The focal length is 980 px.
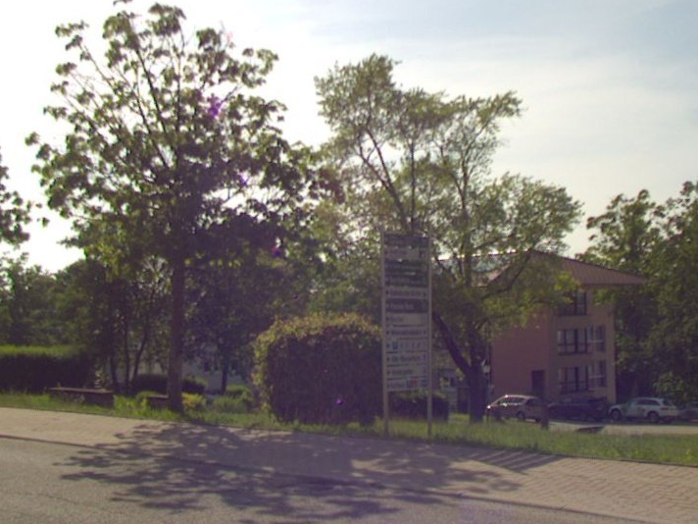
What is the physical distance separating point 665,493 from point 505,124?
42037 millimetres

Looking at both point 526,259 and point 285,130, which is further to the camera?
point 526,259

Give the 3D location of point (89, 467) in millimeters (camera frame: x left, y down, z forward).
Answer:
(3075, 2365, 11337)

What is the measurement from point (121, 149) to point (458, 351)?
2754cm

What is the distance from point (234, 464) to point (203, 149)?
530cm

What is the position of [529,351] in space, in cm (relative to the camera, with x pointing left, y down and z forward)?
(-1349, 660, 7389)

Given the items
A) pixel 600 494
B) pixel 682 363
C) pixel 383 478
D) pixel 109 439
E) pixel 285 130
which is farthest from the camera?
pixel 682 363

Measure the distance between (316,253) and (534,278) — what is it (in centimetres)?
2972

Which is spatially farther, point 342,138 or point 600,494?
point 342,138

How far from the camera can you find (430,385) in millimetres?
13283

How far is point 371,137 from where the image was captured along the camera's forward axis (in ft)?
153

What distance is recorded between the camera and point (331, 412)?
55.9ft

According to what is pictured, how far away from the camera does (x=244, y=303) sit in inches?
1654

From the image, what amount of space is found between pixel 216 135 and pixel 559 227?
30.0 metres

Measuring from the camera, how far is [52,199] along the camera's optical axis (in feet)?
46.2

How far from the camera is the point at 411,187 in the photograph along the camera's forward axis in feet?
148

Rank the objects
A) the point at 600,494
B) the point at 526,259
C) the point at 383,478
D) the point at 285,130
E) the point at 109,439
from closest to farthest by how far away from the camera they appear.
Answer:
the point at 600,494, the point at 383,478, the point at 109,439, the point at 285,130, the point at 526,259

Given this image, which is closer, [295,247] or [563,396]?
[295,247]

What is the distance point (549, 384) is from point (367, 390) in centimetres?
5984

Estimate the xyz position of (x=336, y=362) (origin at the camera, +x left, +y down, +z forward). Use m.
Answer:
(0.22, 1.71, 17.05)

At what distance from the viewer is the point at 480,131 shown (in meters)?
49.0

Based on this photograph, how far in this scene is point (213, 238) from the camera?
565 inches

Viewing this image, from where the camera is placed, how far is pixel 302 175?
1619 cm
